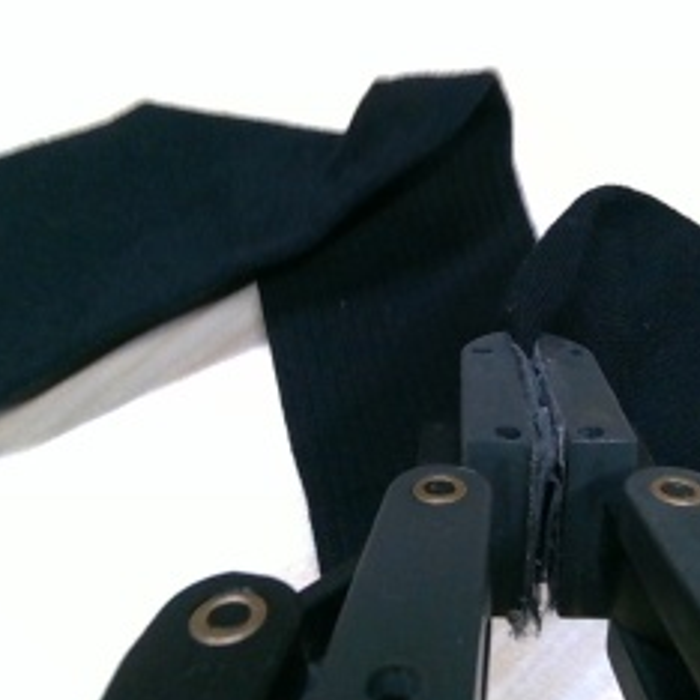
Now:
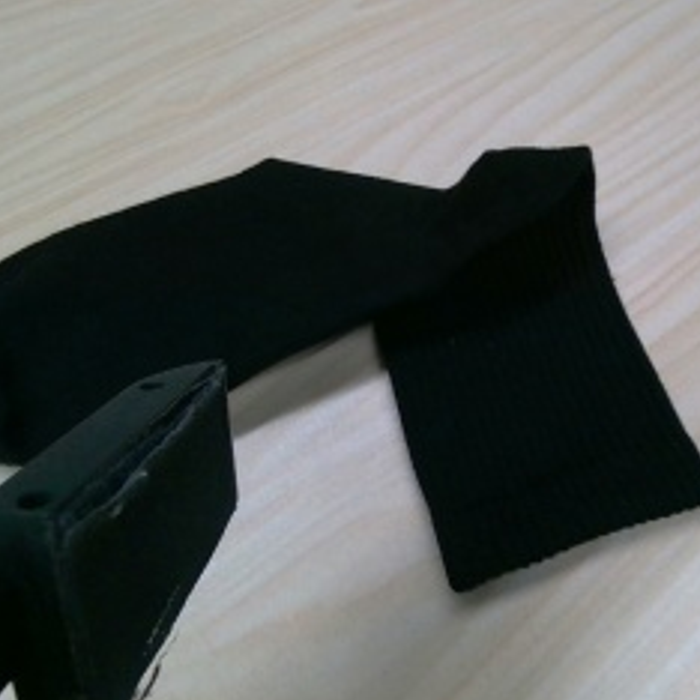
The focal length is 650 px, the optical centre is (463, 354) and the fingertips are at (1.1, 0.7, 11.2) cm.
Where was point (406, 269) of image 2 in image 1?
[289, 221]
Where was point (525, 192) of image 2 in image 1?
[415, 126]
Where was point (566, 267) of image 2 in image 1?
[480, 216]
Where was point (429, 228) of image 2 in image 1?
[317, 175]
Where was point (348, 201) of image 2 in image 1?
[229, 148]
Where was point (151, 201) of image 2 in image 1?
[7, 156]
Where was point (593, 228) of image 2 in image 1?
[510, 170]
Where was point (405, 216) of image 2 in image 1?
[291, 163]
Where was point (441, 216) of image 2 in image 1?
[331, 162]
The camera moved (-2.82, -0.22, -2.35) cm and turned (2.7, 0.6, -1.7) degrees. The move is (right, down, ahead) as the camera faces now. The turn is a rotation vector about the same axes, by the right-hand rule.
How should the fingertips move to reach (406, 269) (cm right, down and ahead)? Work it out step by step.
Match in image 1: (289, 221)
Lens distortion: small
Without the rotation = (289, 221) rotated by (-2.7, -0.6, 1.7) degrees = (287, 247)
Shift in x = 287 - 406 = -119 px
Pixels from centre = 287 - 463 = -176 px
Depth = (focal length * move right - pixels from centre * move ahead) / shift = (650 * (-2.82) - (-176) * (-2.35)) / (-119) = (-1833 - 413.6) / (-119) = -2246.6 / (-119) = 18.9 cm
Right of the camera = (x - centre x) * depth / focal length = (406 - 463) * 18.9 / 650 = -1.7 cm
Down from the camera = (y - centre y) * depth / focal length = (269 - 354) * 18.9 / 650 = -2.5 cm
From the fingertips = (right, down, depth) - fingertips = (-1.7, -2.5, 18.9) - (1.1, 0.7, 11.2) = (-2.8, -3.2, 7.7) cm
If I closed now, would that point be between the fingertips? no
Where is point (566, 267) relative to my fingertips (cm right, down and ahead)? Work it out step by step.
Match in image 1: (480, 216)
Lens distortion: small
Without the rotation = (480, 216) rotated by (-2.7, -0.6, 1.7) degrees = (477, 248)
Shift in x = 477 - 566 = -89 px
Pixels from centre = 477 - 463 = 14 px
Depth = (focal length * move right - pixels from centre * move ahead) / shift = (650 * (-2.82) - 14 * (-2.35)) / (-89) = (-1833 - (-32.9)) / (-89) = -1800.1 / (-89) = 20.2 cm
Right of the camera = (x - centre x) * depth / focal length = (566 - 463) * 20.2 / 650 = 3.2 cm
Down from the camera = (y - centre y) * depth / focal length = (267 - 354) * 20.2 / 650 = -2.7 cm
From the fingertips = (right, down, depth) - fingertips = (3.2, -2.7, 20.2) - (1.1, 0.7, 11.2) = (2.1, -3.4, 9.0) cm
If I closed now, would that point be between the fingertips? no
